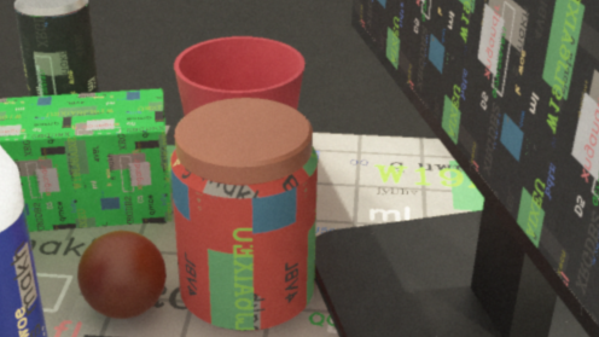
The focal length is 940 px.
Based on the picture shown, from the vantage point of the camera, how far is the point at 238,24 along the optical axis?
8.759 ft

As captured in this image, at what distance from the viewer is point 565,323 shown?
567 millimetres

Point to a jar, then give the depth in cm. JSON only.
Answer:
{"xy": [245, 213], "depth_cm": 51.7}

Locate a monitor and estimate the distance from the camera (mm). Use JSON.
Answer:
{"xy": [597, 176], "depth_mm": 415}

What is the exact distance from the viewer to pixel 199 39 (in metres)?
2.582

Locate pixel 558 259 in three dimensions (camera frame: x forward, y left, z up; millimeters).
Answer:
(457, -124, -44)

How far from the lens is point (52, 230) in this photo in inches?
25.84

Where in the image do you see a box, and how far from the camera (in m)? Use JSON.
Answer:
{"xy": [86, 157], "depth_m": 0.630}

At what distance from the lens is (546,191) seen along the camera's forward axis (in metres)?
0.461

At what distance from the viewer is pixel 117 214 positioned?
2.156 ft

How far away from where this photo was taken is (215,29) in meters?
2.639

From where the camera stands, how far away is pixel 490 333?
55.7 cm

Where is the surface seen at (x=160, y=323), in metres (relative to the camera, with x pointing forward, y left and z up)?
(0.574, 0.086, -0.096)
